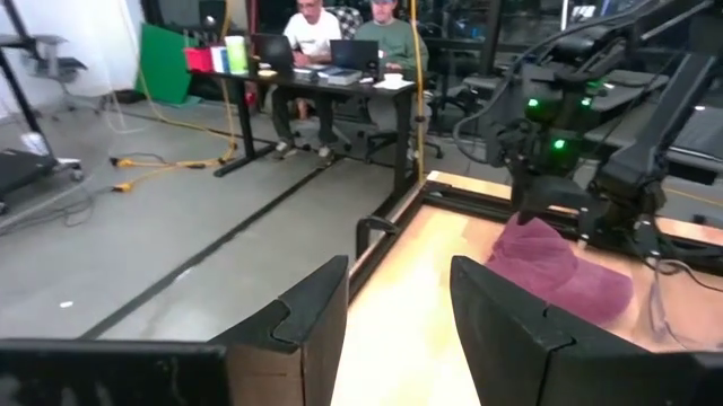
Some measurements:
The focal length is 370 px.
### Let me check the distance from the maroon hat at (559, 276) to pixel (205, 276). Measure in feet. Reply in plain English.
It comes to 5.6 ft.

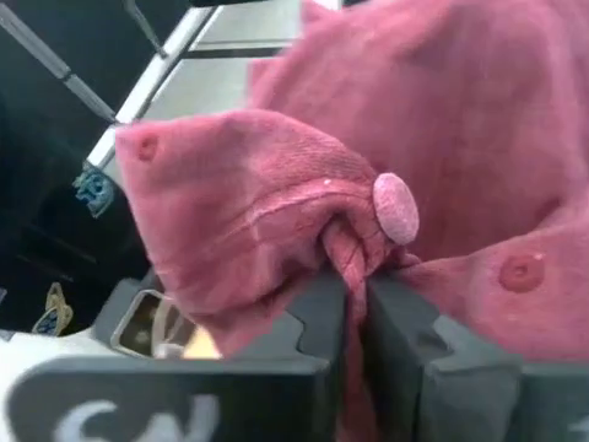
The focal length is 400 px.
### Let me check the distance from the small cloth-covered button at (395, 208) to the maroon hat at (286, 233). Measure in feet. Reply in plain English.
It comes to 0.1 ft.

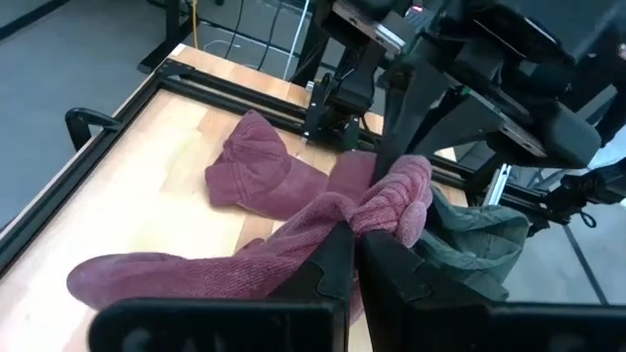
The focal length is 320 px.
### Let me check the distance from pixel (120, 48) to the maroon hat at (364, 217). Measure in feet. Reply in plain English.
It comes to 7.7 ft.

